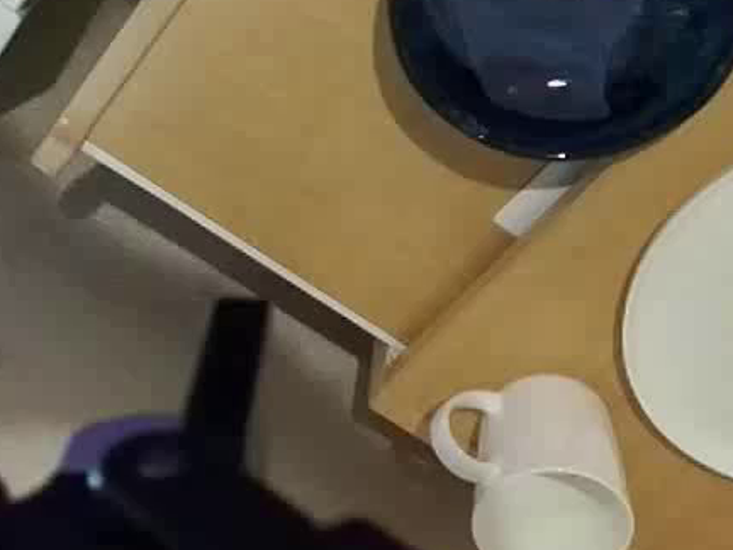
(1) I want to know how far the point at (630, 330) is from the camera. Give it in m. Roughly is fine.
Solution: 0.75 m
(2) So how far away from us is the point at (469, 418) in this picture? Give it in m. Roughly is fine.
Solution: 0.81 m
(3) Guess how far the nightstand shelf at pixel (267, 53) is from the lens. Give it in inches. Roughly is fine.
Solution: 28 in
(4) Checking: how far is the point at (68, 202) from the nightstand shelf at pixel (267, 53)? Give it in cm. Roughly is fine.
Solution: 27 cm
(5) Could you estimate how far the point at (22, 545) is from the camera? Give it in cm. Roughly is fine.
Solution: 11 cm
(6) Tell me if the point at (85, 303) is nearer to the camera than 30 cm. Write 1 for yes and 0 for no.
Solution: 0
